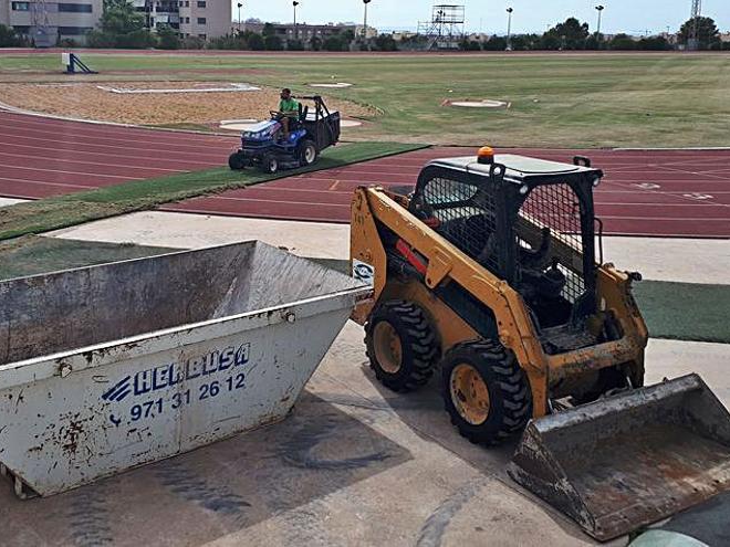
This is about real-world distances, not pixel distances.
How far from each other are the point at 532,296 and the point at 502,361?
860mm

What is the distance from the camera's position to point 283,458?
643 centimetres

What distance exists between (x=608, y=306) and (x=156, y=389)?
3.70 metres

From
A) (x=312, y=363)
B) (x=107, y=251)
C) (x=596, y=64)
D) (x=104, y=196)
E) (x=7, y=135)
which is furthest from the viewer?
(x=596, y=64)

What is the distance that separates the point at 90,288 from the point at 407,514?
3557 mm

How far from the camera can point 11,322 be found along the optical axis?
7.02 metres

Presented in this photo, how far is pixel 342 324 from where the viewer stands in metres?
6.90

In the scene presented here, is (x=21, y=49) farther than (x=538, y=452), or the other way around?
(x=21, y=49)

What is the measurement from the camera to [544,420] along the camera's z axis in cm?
597

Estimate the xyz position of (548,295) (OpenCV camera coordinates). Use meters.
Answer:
(1.48, 0.18, 7.01)

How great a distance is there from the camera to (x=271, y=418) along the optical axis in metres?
6.84

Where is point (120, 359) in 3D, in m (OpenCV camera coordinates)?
(-1.61, 0.57, 5.52)

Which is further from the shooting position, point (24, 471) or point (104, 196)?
point (104, 196)

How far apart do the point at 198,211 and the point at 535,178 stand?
9.03 meters

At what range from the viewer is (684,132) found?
2758cm

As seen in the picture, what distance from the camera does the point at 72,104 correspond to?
101ft

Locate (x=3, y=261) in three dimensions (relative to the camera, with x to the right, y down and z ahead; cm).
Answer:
(-478, -16, 1105)

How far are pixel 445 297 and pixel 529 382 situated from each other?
3.93ft

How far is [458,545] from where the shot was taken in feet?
18.0

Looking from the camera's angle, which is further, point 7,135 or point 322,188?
point 7,135

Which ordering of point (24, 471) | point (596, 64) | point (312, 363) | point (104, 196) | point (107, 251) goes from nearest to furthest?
point (24, 471) → point (312, 363) → point (107, 251) → point (104, 196) → point (596, 64)

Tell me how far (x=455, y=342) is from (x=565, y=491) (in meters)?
1.79

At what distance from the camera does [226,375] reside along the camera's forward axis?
20.5 ft
